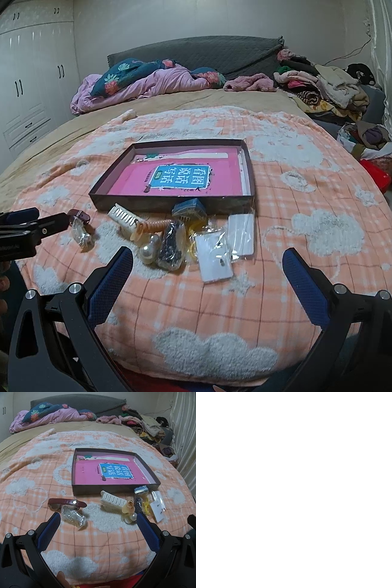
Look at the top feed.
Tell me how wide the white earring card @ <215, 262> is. Something like 4.3 centimeters.
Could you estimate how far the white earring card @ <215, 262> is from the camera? The white earring card @ <215, 262> sits about 22.6 centimeters away.
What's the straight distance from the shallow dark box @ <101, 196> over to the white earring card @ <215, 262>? Around 23.4 centimeters.
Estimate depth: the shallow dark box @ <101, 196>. I'd estimate 30.0 centimeters.
